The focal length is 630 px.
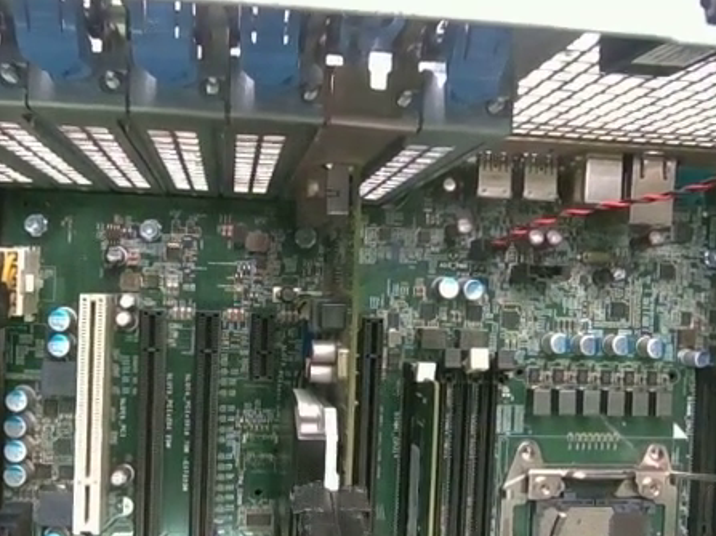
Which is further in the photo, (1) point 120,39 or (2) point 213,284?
(2) point 213,284

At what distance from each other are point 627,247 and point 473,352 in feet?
0.280

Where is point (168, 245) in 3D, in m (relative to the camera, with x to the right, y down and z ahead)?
(-0.072, -0.008, 0.234)

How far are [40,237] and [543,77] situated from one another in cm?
17.8

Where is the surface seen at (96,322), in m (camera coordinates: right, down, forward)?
(-0.093, 0.019, 0.216)

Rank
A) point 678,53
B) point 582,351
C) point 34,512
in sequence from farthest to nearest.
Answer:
1. point 582,351
2. point 34,512
3. point 678,53

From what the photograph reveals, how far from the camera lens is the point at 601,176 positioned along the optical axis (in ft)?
0.780

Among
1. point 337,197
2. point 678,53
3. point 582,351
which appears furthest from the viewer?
point 582,351

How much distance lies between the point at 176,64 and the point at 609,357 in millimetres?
213

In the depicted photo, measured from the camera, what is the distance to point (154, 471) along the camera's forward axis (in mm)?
226

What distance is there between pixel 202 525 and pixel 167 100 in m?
0.168

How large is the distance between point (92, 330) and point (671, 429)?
236 millimetres

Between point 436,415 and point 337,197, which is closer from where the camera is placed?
point 337,197

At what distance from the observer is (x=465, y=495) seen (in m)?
0.249

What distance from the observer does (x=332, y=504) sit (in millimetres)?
144

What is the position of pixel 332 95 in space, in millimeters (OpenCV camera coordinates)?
(-6, -37, 137)

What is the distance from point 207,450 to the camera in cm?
23.2

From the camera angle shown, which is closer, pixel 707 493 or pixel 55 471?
pixel 55 471

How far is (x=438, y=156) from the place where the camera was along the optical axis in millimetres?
166

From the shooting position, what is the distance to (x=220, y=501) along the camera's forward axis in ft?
0.763

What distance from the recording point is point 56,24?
4.43 inches

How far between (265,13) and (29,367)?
6.66 inches

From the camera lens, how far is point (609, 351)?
0.261 m
